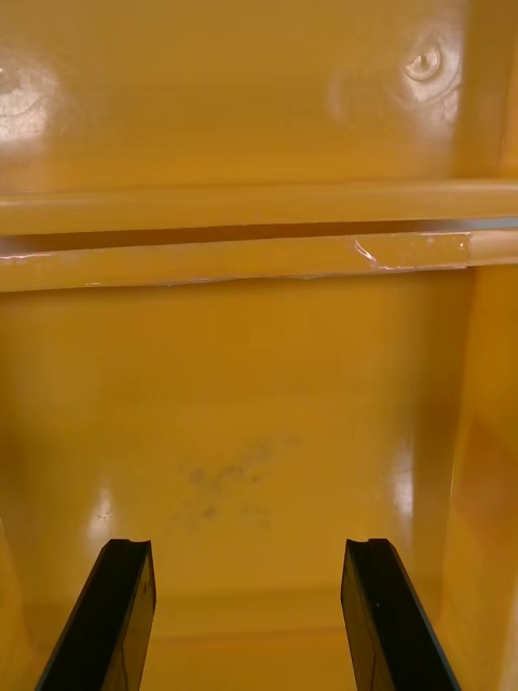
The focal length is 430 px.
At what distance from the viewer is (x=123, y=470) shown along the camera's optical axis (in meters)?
0.268

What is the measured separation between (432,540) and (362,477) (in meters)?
0.075

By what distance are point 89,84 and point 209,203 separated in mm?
105

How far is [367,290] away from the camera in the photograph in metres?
0.242

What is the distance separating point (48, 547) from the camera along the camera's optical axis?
283mm

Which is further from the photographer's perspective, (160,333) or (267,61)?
(160,333)

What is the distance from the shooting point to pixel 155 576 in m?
0.292

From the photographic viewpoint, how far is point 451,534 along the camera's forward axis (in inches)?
11.30

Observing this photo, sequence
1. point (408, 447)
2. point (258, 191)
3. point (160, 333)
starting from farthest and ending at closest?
point (408, 447), point (160, 333), point (258, 191)

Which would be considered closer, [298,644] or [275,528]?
[275,528]

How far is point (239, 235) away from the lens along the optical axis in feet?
0.555

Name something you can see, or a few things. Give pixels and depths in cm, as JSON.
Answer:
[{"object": "bare bin floor", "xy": [259, 431], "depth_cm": 26.4}]

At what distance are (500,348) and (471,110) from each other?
0.409 feet

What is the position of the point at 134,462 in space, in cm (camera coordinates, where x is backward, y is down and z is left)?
(-26.7, 7.4, 7.2)

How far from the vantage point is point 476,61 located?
210 mm

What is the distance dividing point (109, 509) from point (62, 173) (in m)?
0.204

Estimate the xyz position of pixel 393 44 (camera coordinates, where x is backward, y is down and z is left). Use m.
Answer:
(-0.207, -0.147, -0.070)

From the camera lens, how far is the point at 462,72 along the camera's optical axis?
212 millimetres
